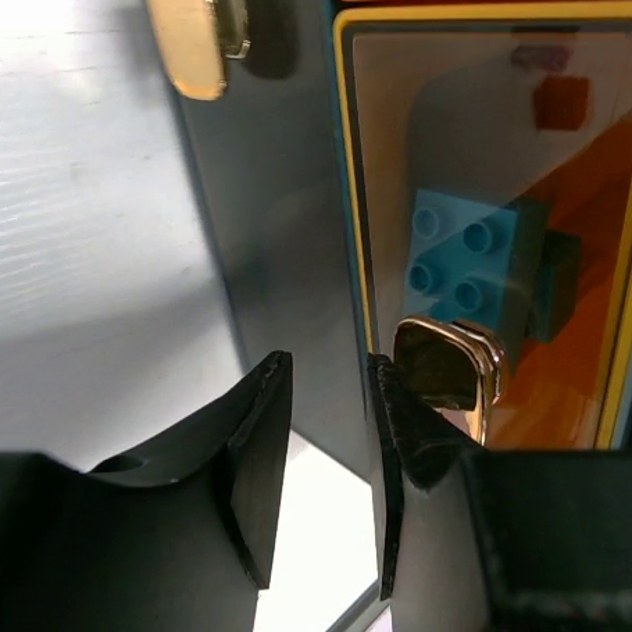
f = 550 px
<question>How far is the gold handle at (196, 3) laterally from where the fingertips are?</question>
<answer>left 0.031 m</answer>
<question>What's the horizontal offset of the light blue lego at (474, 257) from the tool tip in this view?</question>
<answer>right 0.034 m</answer>
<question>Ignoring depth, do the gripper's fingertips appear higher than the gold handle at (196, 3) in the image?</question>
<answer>no</answer>
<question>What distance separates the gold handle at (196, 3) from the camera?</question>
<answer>0.127 m</answer>
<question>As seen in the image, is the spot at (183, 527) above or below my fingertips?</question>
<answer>below</answer>
